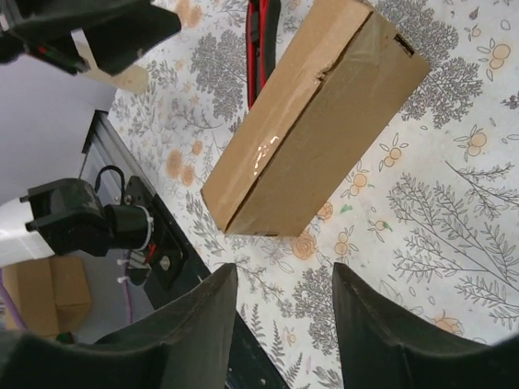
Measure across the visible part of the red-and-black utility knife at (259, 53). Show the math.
True size ≈ 3.2 cm
Opposite edges: (246, 52), (275, 55)
Size in pixels = sqrt((275 - 246)^2 + (55 - 52)^2) = 29 px
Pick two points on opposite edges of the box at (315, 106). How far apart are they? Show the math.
True size ≈ 17.6 cm
Opposite edges: (220, 227), (385, 19)
Size in pixels = sqrt((385 - 220)^2 + (227 - 19)^2) = 265 px
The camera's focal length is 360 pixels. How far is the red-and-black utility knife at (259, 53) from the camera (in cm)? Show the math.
Distance = focal length * true size / size in pixels = 360 * 3.2 / 29 = 39.7 cm
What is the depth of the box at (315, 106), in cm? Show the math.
Distance = focal length * true size / size in pixels = 360 * 17.6 / 265 = 23.9 cm
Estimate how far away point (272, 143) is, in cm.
24.2
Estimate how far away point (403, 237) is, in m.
0.28
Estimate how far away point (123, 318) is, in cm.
57.9
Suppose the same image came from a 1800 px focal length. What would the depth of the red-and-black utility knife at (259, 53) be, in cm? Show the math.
Distance = focal length * true size / size in pixels = 1800 * 3.2 / 29 = 198.6 cm
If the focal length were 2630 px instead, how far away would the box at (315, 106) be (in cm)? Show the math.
Distance = focal length * true size / size in pixels = 2630 * 17.6 / 265 = 174.7 cm
